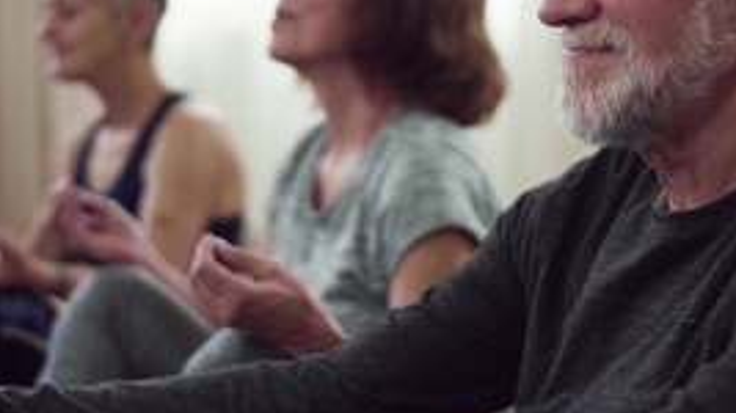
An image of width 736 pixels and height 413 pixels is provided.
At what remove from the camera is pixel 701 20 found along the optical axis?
116cm

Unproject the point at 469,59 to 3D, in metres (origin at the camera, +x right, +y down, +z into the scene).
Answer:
(0.12, -0.18, 2.10)

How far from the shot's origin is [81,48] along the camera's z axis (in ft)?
9.38

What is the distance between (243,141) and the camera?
16.1ft

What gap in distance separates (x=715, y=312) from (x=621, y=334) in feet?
0.39

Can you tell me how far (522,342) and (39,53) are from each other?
12.3 feet

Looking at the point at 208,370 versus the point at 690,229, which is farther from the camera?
the point at 208,370

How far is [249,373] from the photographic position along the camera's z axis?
1360 millimetres

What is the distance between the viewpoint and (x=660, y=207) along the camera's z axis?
1.23 metres

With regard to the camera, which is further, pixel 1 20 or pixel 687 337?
pixel 1 20

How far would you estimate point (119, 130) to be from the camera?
9.45 ft

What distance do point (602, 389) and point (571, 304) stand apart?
10 cm

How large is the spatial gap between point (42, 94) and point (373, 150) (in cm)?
308

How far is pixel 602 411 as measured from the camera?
1.17 metres

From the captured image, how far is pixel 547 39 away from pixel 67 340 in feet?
9.16

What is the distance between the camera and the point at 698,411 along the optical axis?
0.96 m

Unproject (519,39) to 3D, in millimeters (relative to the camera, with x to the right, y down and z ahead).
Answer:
(408, -449, 4664)

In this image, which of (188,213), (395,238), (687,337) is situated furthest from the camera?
(188,213)

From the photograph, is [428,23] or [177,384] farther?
[428,23]

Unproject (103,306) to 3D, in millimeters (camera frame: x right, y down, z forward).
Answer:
(-303, 115, 1978)

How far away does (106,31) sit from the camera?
2869 millimetres

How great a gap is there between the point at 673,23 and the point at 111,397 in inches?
20.0

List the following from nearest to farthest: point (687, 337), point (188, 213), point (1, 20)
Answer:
1. point (687, 337)
2. point (188, 213)
3. point (1, 20)
